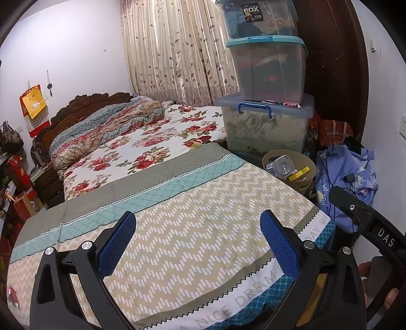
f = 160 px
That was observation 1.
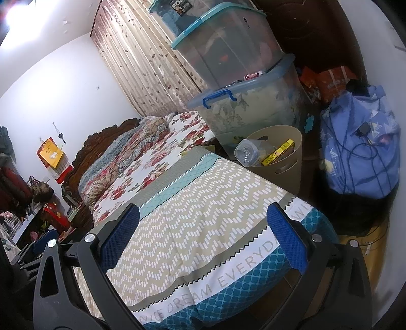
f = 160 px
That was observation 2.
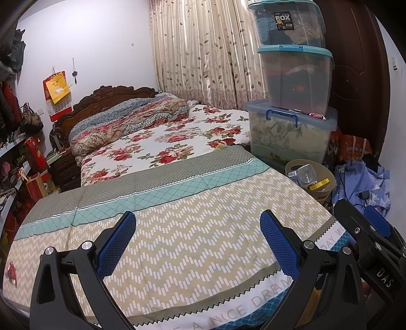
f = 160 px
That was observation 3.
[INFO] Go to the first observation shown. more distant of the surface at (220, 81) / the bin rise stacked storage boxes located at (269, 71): surface at (220, 81)
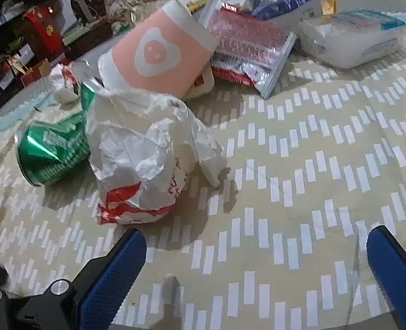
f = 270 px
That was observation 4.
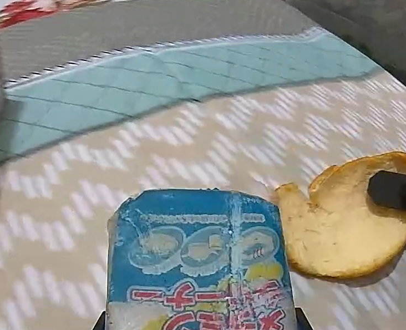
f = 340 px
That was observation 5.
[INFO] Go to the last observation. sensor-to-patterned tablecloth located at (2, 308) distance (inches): 5
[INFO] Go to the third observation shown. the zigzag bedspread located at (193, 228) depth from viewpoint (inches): 13
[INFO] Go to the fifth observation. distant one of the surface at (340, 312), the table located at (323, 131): table located at (323, 131)
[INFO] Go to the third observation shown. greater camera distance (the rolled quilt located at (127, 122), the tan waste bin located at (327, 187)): rolled quilt
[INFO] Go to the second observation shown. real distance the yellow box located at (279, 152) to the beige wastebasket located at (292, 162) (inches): 2
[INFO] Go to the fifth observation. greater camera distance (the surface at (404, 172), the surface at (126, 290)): surface at (404, 172)
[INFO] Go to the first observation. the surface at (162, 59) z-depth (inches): 58
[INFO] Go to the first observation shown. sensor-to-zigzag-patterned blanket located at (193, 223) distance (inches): 14
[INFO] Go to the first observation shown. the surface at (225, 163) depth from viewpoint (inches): 22
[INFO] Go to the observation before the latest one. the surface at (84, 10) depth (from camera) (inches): 72
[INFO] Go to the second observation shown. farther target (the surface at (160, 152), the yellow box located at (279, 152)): surface at (160, 152)
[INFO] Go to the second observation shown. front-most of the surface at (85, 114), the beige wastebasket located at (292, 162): beige wastebasket located at (292, 162)
